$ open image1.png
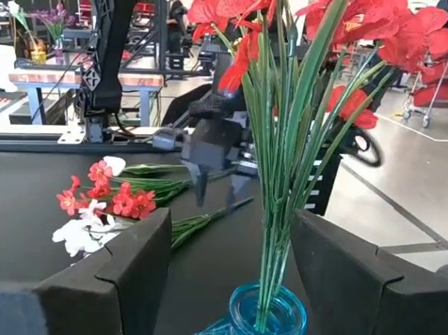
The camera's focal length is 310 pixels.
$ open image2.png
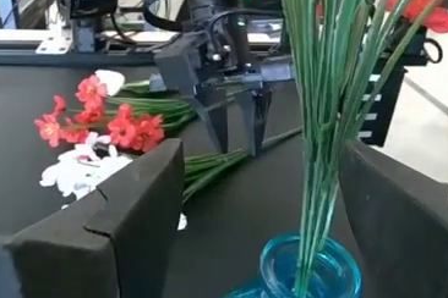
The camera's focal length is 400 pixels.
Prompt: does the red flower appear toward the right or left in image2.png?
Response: left

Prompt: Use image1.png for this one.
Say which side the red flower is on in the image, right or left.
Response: left

